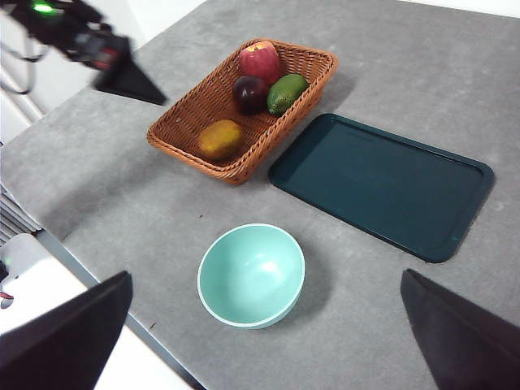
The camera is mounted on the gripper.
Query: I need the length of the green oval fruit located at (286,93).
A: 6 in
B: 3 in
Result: B: 3 in
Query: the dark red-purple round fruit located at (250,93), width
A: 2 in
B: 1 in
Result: A: 2 in
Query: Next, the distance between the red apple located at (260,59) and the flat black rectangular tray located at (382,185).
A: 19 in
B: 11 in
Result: B: 11 in
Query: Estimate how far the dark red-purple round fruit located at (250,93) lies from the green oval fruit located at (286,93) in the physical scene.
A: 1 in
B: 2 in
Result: B: 2 in
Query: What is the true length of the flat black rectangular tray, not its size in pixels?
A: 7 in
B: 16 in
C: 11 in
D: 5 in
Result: C: 11 in
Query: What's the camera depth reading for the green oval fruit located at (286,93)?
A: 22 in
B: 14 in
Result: A: 22 in
